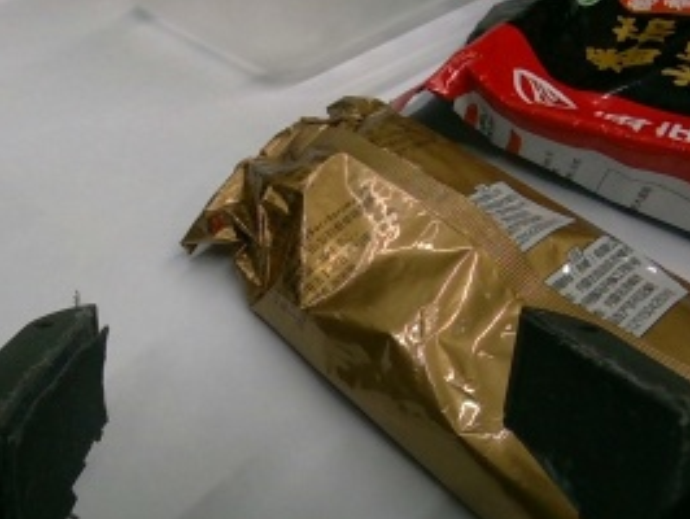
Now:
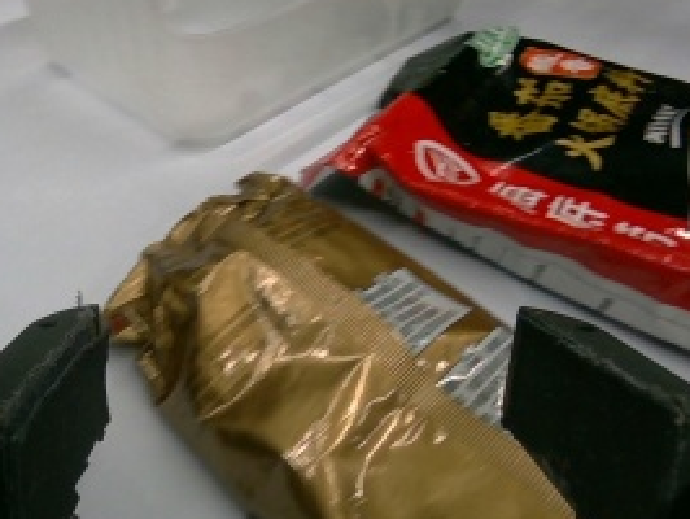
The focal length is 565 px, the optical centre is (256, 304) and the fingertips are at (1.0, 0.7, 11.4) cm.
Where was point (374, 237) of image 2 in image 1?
[471, 155]
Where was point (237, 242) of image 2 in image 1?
[338, 147]
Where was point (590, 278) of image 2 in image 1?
out of view
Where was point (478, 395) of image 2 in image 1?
[589, 293]
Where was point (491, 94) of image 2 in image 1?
[588, 31]
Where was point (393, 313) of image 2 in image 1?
[498, 215]
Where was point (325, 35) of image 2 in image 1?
out of view
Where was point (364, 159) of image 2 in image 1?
[458, 83]
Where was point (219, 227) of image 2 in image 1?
[314, 140]
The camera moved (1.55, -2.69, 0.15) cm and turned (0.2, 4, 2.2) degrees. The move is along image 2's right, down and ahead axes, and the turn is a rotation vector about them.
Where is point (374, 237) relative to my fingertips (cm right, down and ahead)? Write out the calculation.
In image 1: (471, 155)
Lens distortion: small
With the camera's turn undone = (471, 155) rotated by (-0.2, -4, -2.2) degrees = (421, 153)
Parallax in y = 153 - 237 = -84 px
Pixels from centre = 153 - 304 = -151 px
Depth = (focal length × move down - pixels from centre × move ahead) / parallax = (565 × (-2.69) - (-151) × 0.15) / (-84) = (-1519.85 - (-22.65)) / (-84) = -1497.2 / (-84) = 17.8 cm
Right of the camera = (x - centre x) × depth / focal length = (374 - 256) × 17.8 / 565 = 3.7 cm
Down from the camera = (y - centre y) × depth / focal length = (237 - 304) × 17.8 / 565 = -2.1 cm
Offset = (right, down, depth) - fingertips = (3.7, -2.1, 17.8) - (1.0, 0.7, 11.4) = (2.7, -2.8, 6.4) cm
Would the fingertips close on that exact spot? no
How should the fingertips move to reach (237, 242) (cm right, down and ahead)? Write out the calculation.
In image 1: (338, 147)
Lens distortion: small
With the camera's turn undone = (338, 147) rotated by (-0.2, -4, -2.2) degrees = (292, 148)
Parallax in y = 148 - 242 = -94 px
Pixels from centre = 148 - 304 = -156 px
Depth = (focal length × move down - pixels from centre × move ahead) / parallax = (565 × (-2.69) - (-156) × 0.15) / (-94) = (-1519.85 - (-23.4)) / (-94) = -1496.45 / (-94) = 15.9 cm
Right of the camera = (x - centre x) × depth / focal length = (237 - 256) × 15.9 / 565 = -0.5 cm
Down from the camera = (y - centre y) × depth / focal length = (242 - 304) × 15.9 / 565 = -1.7 cm
Offset = (right, down, depth) - fingertips = (-0.5, -1.7, 15.9) - (1.0, 0.7, 11.4) = (-1.5, -2.4, 4.5) cm
Would the fingertips close on that exact spot? no
